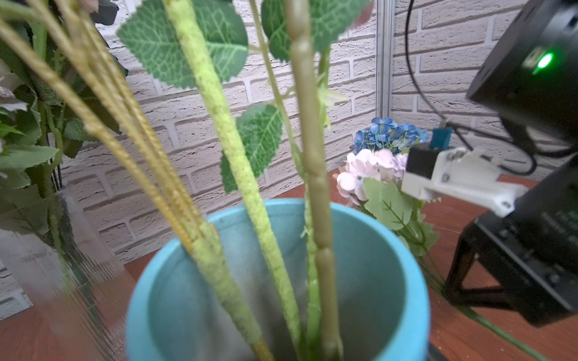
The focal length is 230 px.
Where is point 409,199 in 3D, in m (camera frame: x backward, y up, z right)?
(-0.278, -0.022, 0.144)

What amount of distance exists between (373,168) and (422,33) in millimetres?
503

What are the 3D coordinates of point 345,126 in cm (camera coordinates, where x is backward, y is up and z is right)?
(-68.7, 14.5, 16.6)

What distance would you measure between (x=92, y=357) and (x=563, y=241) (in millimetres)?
423

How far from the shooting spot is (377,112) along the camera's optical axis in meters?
0.739

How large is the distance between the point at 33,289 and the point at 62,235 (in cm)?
5.6

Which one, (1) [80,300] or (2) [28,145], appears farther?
(1) [80,300]

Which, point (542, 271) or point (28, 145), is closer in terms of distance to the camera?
point (542, 271)

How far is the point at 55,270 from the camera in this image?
218mm

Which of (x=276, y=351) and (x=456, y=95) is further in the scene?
(x=456, y=95)

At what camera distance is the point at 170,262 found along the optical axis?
72 mm

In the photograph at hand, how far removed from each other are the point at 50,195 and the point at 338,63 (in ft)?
2.033

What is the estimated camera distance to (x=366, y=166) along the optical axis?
301 millimetres

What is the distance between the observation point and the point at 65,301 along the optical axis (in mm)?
225

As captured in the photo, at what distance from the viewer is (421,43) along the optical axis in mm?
613

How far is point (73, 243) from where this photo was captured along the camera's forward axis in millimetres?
225

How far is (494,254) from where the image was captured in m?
0.168
